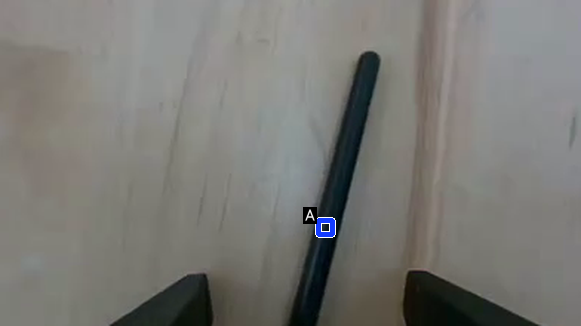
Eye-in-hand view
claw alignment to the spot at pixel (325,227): right: 0.3 centimetres and up: 1.6 centimetres
